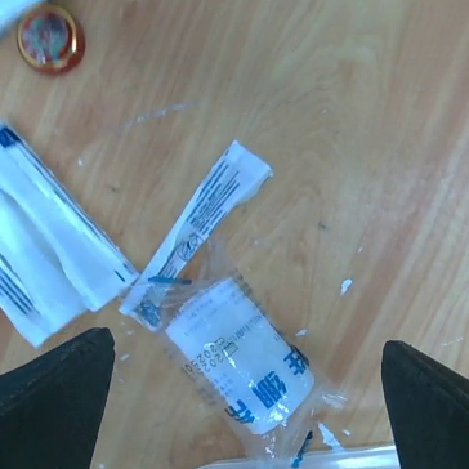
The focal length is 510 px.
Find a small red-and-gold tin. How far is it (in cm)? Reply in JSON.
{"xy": [49, 34], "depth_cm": 19.7}
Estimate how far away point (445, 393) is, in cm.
10.1
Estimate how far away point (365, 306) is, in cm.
20.5
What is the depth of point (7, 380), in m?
0.102
